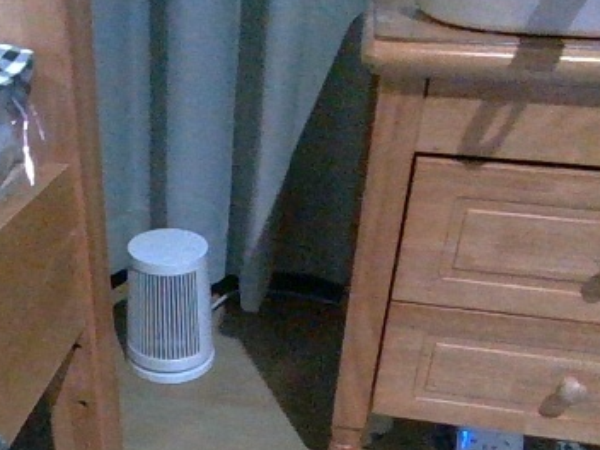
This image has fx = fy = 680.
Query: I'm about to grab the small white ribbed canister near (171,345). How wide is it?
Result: 11.3 cm
